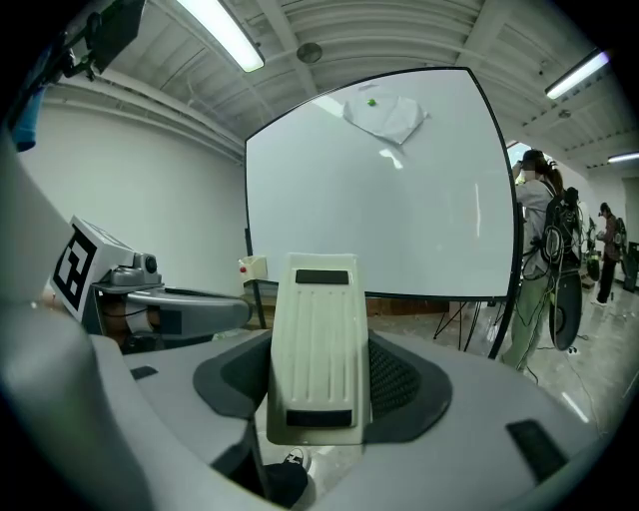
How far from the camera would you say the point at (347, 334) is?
It's 79 mm away.
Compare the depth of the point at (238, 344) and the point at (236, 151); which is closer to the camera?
The closer one is the point at (238, 344).
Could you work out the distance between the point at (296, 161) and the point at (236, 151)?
They're about 2073 mm apart.
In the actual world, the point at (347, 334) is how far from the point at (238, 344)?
Roughly 59 mm.
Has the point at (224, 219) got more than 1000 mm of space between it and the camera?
Yes.
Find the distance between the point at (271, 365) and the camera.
I'd estimate 71 mm.
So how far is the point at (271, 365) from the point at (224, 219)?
Roughly 2608 mm in a straight line.
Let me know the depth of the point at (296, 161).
It's 614 mm away.
